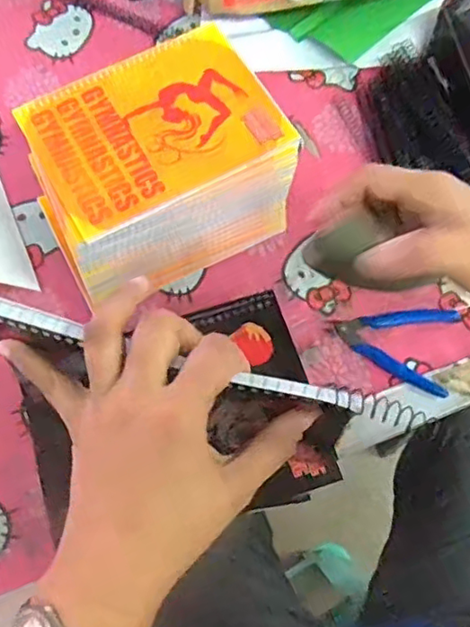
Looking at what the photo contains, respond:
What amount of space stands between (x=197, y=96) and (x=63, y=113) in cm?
11.4

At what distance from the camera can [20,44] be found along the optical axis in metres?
0.695

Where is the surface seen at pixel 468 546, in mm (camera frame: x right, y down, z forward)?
(234, 233, 589)

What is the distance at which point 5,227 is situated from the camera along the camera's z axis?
590 millimetres

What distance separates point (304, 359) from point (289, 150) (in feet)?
0.607

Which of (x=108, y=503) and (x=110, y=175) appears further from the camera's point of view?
(x=110, y=175)

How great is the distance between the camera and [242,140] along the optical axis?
51.4 centimetres

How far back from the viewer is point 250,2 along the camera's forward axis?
2.129ft

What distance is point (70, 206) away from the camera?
19.36 inches

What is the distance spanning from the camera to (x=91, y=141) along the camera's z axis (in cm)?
51.5

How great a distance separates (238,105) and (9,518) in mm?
399

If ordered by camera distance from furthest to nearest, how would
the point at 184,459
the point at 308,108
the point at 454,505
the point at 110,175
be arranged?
the point at 308,108 → the point at 454,505 → the point at 110,175 → the point at 184,459

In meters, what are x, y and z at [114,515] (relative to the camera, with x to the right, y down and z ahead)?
(-0.053, 0.088, 0.263)

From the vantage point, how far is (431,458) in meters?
0.627

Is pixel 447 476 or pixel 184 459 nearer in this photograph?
pixel 184 459

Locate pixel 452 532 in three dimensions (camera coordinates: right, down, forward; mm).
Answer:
(221, 223, 600)

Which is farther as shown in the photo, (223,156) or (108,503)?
(223,156)

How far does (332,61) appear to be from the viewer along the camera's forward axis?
0.673 metres

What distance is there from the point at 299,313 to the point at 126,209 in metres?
0.191

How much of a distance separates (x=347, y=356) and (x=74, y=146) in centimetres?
30.0

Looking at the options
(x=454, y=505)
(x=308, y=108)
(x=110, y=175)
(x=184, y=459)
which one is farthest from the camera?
(x=308, y=108)

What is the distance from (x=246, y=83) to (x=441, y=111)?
220 millimetres

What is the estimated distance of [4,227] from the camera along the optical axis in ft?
1.928
